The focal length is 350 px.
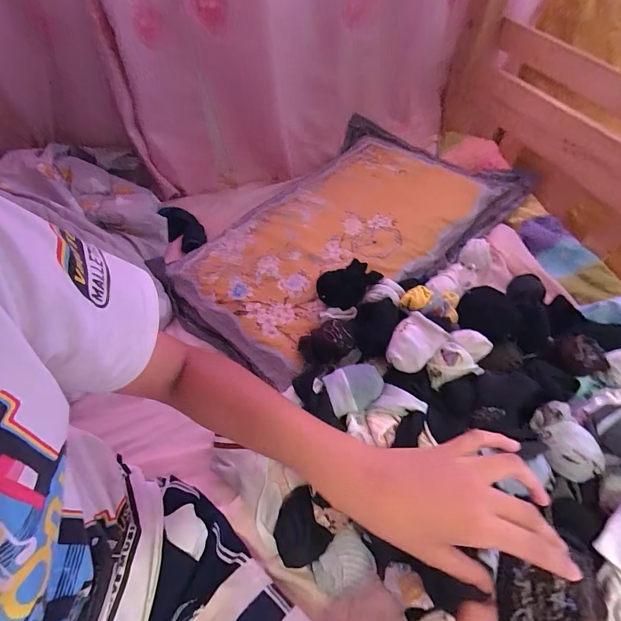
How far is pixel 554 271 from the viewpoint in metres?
0.760

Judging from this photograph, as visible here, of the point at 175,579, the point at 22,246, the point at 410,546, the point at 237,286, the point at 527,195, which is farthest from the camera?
the point at 527,195

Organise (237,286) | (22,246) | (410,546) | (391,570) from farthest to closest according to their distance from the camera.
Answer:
(237,286) → (391,570) → (410,546) → (22,246)

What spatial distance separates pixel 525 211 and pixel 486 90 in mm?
369

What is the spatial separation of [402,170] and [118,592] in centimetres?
90.6

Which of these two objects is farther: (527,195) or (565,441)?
(527,195)

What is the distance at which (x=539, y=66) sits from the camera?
2.617 feet

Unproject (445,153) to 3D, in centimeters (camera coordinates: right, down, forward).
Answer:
(36.3, -42.3, 93.9)

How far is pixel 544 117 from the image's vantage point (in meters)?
0.719

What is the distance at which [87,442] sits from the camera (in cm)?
39.2

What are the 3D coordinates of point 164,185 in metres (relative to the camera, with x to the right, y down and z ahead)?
(-0.417, -0.358, 0.994)

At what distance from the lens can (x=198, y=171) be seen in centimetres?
107.1

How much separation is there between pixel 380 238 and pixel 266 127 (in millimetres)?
489

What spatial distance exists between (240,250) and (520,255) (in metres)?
0.609

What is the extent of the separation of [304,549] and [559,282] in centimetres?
68.5

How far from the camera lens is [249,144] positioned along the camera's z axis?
40.19 inches

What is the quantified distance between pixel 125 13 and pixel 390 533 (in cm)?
102.7

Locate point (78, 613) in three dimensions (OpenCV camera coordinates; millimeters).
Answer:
(-200, 261, 300)

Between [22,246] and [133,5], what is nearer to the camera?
[22,246]

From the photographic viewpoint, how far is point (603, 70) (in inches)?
29.76

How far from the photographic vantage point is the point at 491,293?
0.572m

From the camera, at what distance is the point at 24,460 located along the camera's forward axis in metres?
0.213

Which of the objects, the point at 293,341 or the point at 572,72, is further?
the point at 572,72
